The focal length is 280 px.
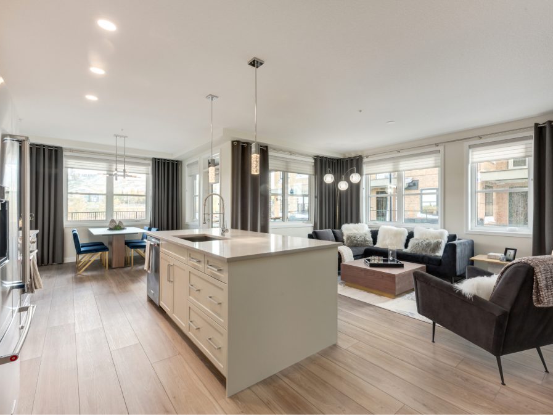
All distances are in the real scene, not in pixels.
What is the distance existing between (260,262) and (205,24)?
1893 mm

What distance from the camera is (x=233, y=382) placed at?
73.4 inches

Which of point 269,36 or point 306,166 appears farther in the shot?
point 306,166

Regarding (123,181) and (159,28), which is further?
(123,181)

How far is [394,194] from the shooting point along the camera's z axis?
245 inches

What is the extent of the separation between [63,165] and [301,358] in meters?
6.49

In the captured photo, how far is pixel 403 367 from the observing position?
6.94 ft

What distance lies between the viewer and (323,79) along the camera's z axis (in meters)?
3.05

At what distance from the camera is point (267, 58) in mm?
2649

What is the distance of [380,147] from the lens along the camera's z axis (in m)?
6.37

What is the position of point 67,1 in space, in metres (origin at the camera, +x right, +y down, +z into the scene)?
(-1.44, -1.43, 1.99)

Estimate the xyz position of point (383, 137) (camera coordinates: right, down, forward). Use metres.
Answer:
(2.18, -1.42, 5.60)

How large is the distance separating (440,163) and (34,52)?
6108 mm

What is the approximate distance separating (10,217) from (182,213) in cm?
625

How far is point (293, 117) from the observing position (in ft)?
14.4

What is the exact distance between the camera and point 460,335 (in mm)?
2061

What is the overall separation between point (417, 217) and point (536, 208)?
2.04m

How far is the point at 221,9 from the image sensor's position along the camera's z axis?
2.04m

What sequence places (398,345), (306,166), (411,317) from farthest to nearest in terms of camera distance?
1. (306,166)
2. (411,317)
3. (398,345)

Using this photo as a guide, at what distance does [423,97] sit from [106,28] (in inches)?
137

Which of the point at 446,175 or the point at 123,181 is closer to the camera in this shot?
the point at 446,175

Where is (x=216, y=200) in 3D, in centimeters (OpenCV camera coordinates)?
(-133, -17, 632)

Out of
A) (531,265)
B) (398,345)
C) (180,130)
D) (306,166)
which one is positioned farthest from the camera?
(306,166)
